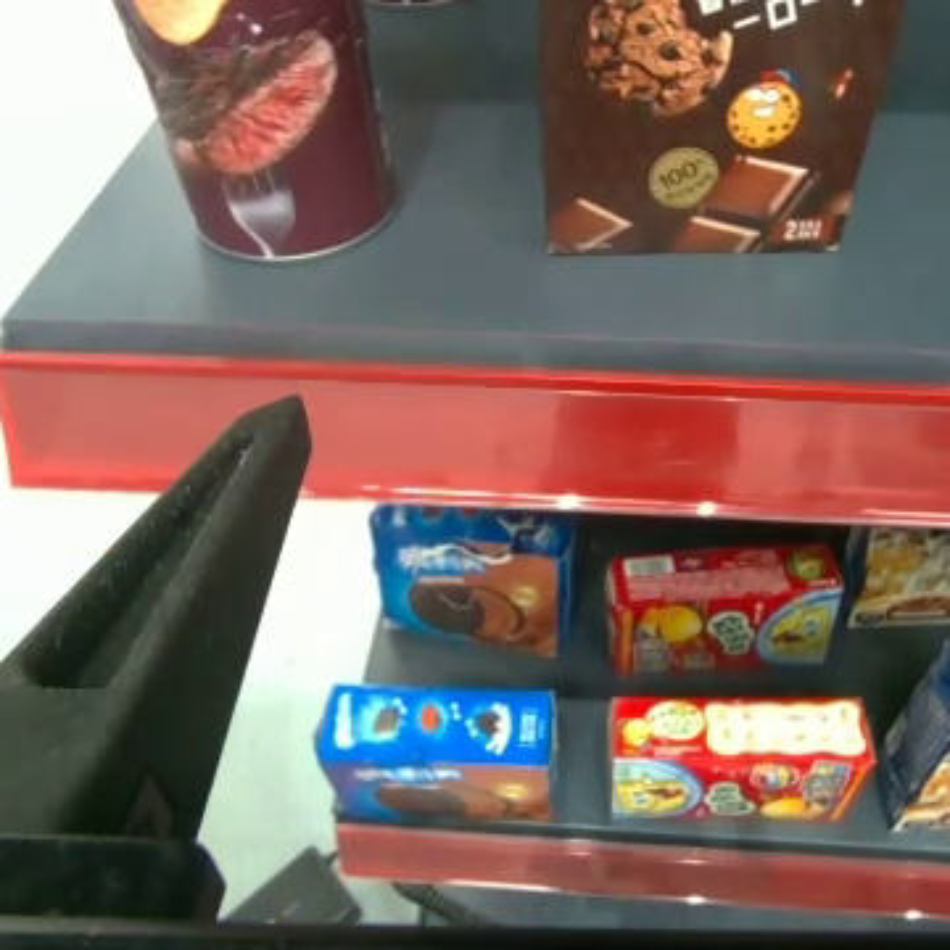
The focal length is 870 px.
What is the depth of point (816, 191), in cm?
23.6
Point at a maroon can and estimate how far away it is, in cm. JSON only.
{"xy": [257, 64], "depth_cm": 21.2}
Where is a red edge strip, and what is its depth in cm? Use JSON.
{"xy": [761, 880], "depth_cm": 51.3}
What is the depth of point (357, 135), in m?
0.241
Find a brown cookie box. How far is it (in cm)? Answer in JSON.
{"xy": [684, 175], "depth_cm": 23.4}
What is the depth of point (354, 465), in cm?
24.6
